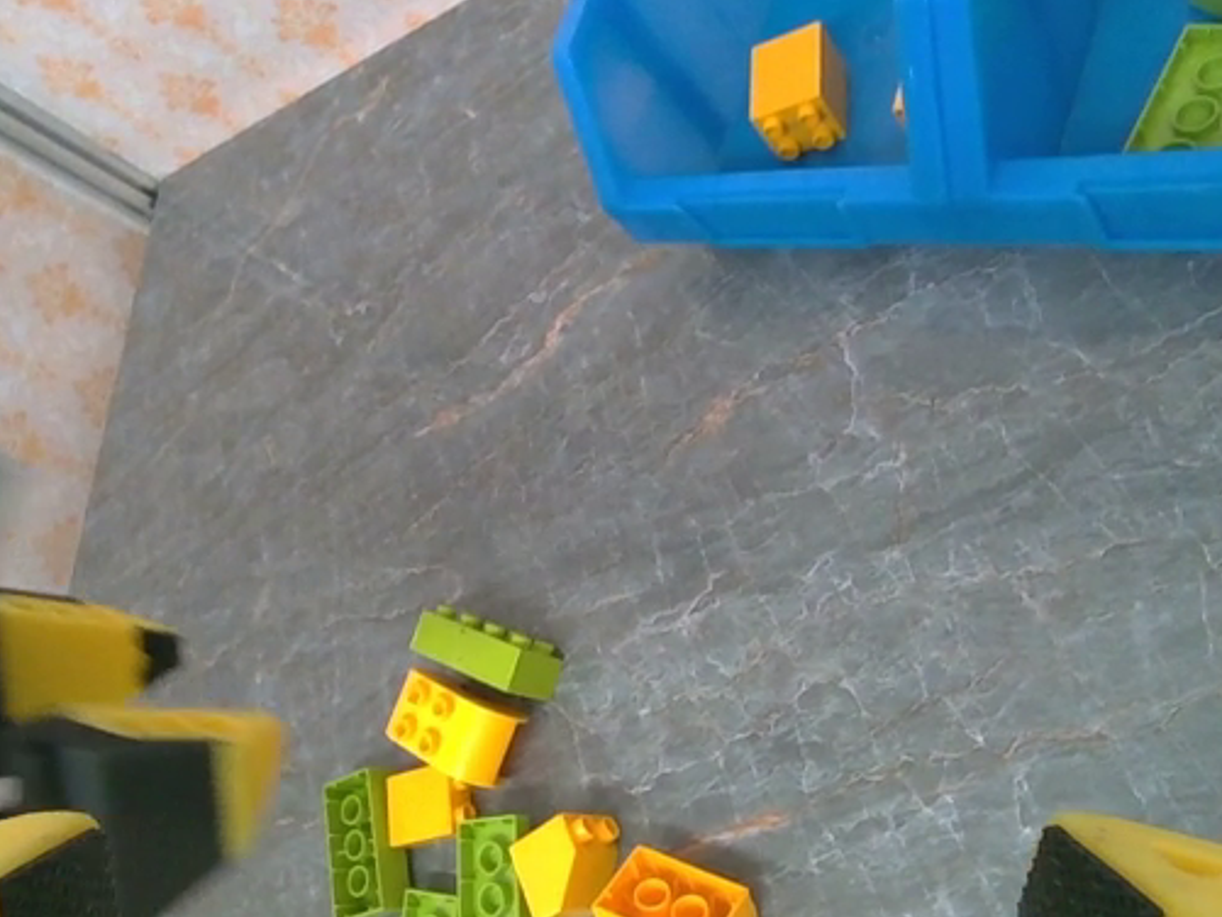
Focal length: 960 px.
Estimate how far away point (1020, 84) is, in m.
0.315
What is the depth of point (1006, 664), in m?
0.318
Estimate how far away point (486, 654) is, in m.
0.411
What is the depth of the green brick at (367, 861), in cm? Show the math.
Real size ≈ 6.4 cm
Edges: (359, 772), (373, 915)
Apparent size = √((373 - 359)² + (915 - 772)²) = 144 px
Distance = focal length · real size / apparent size = 960 · 6.4 / 144 = 42.7 cm
